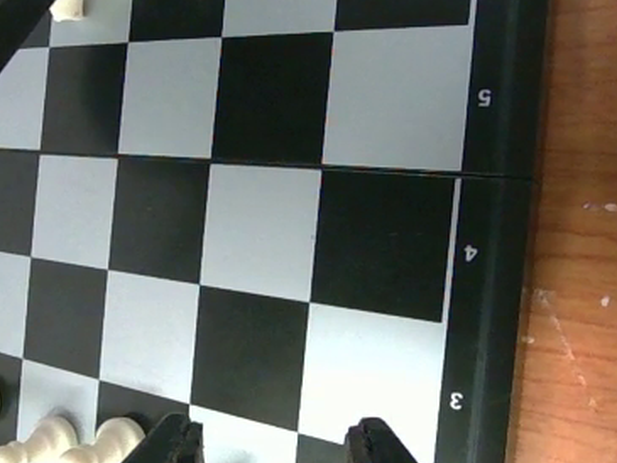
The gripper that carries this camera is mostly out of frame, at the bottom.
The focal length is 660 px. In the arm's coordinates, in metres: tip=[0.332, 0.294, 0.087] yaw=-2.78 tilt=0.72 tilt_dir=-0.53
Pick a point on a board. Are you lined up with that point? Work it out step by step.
Board: at (234, 196)
Spot straight below the gripper: (409, 377)
Gap right in the image ≈ -0.045 m
Gap up in the image ≈ 0.043 m
Image right, in the arm's axes = (cos(yaw), sin(yaw)) = (cos(-2.78), sin(-2.78)) = (-0.935, -0.354)
Image up, in the arm's axes = (-sin(yaw), cos(yaw)) = (0.354, -0.935)
Move = gap right × image right + gap up × image up = -0.045 × (-0.935, -0.354) + 0.043 × (0.354, -0.935) = (0.057, -0.024) m
Target = tip + move = (0.332, 0.294) + (0.057, -0.024) = (0.389, 0.270) m
Distance to move = √(0.057² + (-0.024)²) = 0.062 m
Lined up (within 0.02 m)? 0.062 ≥ 0.02, so no
